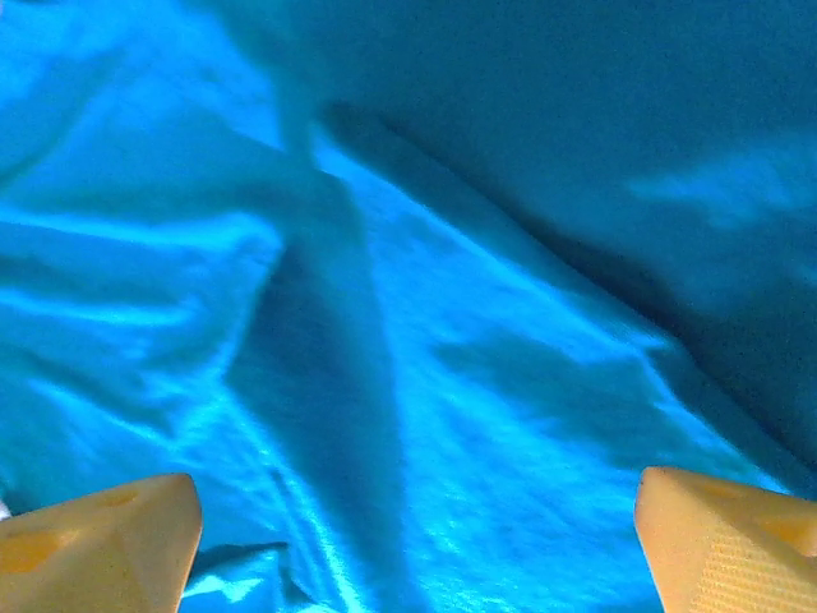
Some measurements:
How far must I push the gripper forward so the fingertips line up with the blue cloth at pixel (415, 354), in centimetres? ~4.9 centimeters.
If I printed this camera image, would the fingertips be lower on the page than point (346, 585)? No.
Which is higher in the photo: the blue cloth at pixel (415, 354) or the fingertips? The blue cloth at pixel (415, 354).
